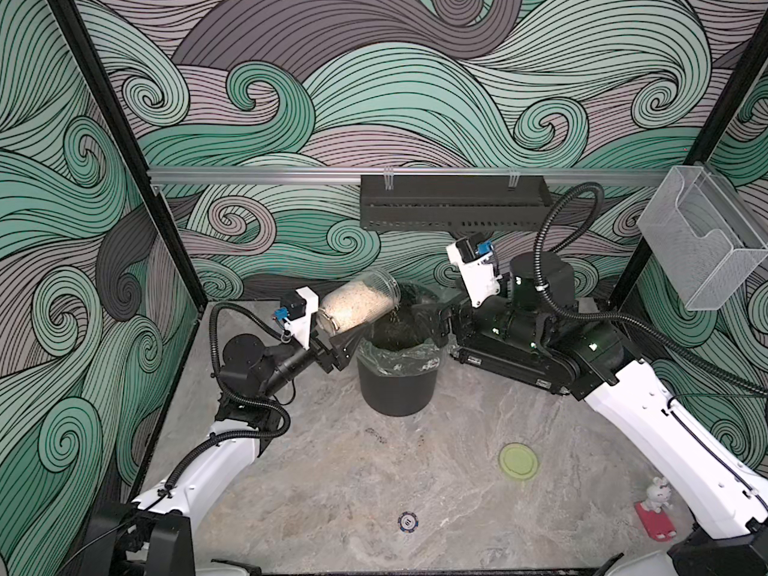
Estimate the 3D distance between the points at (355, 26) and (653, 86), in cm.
58.1
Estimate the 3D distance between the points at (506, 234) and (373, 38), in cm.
53.8
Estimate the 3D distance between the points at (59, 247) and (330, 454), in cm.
62.7
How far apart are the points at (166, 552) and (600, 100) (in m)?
1.031
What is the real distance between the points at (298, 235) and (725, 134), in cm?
95.4
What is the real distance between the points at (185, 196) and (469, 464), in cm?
89.3
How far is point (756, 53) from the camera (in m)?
0.777
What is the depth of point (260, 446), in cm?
61.6
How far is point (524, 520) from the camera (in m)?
0.854
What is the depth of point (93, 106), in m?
0.831
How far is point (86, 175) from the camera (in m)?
0.815
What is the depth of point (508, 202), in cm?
97.0
